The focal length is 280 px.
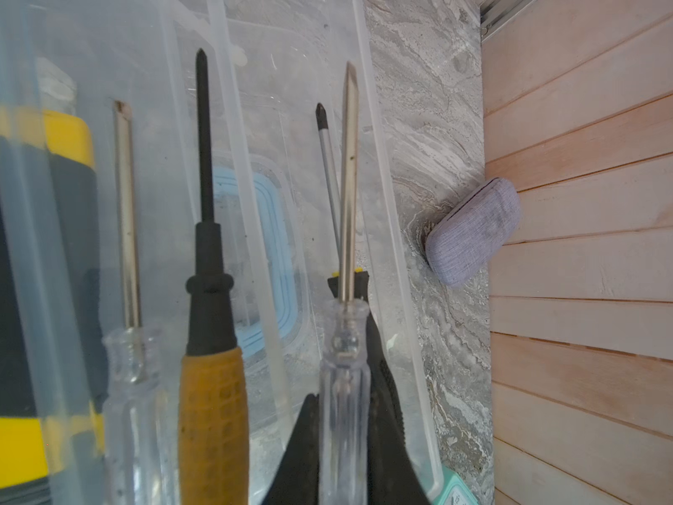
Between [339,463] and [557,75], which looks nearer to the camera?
[339,463]

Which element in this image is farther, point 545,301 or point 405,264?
point 545,301

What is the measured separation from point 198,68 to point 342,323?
0.327 feet

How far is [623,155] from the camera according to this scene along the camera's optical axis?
302 mm

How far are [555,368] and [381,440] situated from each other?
1.278ft

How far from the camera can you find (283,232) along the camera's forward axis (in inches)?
9.31

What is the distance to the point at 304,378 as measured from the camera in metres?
0.236

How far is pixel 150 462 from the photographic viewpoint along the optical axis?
85 millimetres

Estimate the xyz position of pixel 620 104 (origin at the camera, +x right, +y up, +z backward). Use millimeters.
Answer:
(311, 152, -307)

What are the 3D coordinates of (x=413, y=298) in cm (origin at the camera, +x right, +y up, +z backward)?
(8.0, -4.5, -29.7)

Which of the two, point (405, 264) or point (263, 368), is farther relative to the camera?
point (405, 264)

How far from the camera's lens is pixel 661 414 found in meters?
0.274

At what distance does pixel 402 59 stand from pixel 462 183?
0.494 feet

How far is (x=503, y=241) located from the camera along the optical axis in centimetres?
32.2

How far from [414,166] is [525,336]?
0.266 m

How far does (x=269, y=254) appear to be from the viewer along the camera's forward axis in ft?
0.755

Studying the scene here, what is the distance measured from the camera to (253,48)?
0.236 m

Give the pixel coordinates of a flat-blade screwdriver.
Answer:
(343,358)
